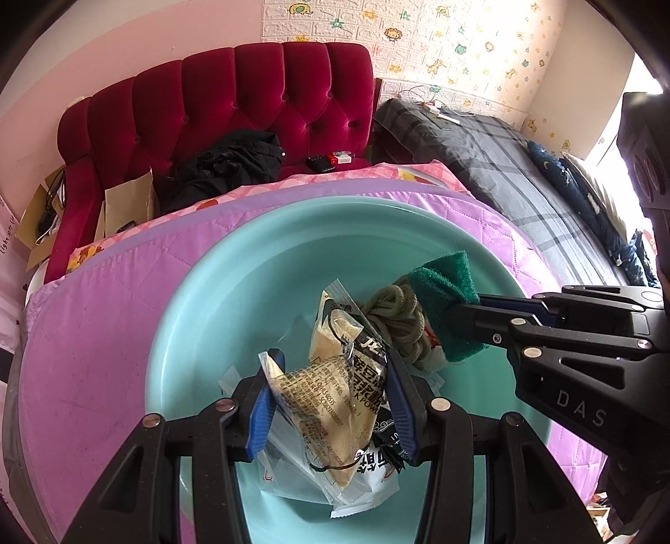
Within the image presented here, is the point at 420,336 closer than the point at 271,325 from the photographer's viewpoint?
Yes

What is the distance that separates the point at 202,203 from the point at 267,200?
11.1cm

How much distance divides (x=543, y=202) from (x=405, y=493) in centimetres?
128.1

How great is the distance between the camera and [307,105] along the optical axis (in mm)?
758

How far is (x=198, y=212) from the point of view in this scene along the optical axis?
28.1 centimetres

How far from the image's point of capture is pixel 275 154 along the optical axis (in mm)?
727

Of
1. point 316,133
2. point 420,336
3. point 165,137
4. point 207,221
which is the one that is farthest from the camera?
point 316,133

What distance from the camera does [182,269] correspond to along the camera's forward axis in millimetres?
241

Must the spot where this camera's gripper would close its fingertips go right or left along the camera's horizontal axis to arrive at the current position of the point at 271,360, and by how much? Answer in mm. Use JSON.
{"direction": "left", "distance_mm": 23}

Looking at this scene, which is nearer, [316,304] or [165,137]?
[316,304]

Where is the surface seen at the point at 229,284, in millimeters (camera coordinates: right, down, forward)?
(-67, -4, 162)

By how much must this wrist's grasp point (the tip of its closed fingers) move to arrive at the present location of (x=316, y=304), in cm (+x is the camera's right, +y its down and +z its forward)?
(-1.2, -2.2, 9.3)

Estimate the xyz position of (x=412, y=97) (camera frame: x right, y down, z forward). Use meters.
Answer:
(0.411, -0.963, 0.974)

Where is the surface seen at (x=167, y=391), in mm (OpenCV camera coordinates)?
(-88, 55, 111)

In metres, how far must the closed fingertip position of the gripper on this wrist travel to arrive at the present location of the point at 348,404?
0.038

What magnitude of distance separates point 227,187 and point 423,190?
21.69 inches

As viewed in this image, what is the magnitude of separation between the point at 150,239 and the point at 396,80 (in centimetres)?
125.9

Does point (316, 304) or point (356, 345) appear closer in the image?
point (356, 345)

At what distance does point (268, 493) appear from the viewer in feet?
0.431

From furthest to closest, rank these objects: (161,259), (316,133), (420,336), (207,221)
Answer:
1. (316,133)
2. (207,221)
3. (161,259)
4. (420,336)

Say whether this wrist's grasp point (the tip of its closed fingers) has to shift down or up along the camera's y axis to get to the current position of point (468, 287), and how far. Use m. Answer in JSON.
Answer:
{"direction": "up", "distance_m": 0.036}

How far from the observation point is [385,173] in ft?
1.271

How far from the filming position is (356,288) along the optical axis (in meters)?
0.219

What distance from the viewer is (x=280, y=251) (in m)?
0.181

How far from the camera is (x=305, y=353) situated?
212 millimetres

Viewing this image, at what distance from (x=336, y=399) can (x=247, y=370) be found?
113mm

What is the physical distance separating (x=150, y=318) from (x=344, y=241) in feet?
0.663
